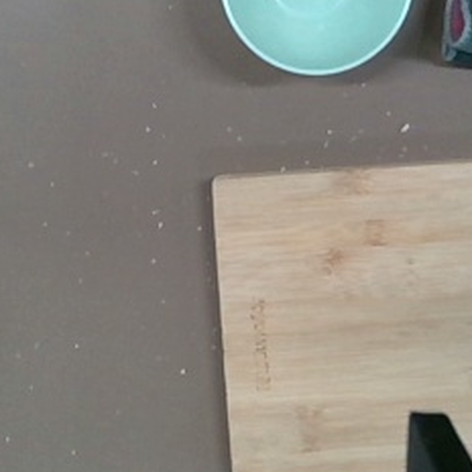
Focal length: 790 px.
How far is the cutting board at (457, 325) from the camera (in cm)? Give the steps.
Real size: about 20.6 cm
Edge pixels: (447, 163), (465, 443)
Size in pixels = sqrt((465 - 447)^2 + (443 - 163)^2) = 281 px
Depth = focal length * real size / size in pixels = 790 * 20.6 / 281 = 57.9 cm
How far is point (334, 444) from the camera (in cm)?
56.7
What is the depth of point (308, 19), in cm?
52.6
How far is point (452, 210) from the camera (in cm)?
54.3
